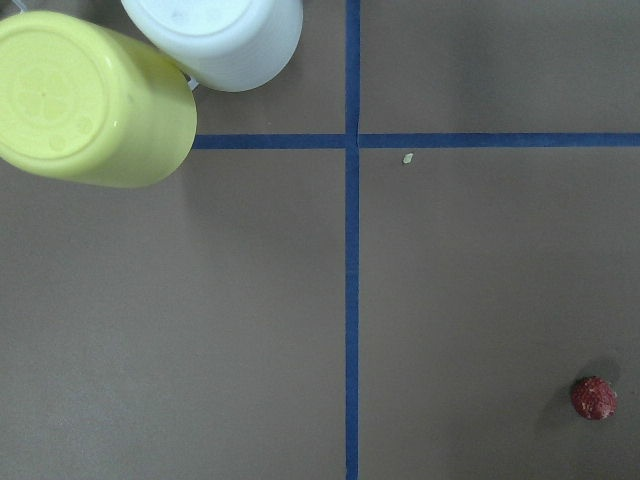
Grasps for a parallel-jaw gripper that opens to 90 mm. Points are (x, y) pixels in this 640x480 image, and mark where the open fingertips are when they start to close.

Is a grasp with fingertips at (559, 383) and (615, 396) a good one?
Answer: Yes

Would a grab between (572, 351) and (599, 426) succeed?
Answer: Yes

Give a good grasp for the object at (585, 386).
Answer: [[551, 410], [621, 377]]

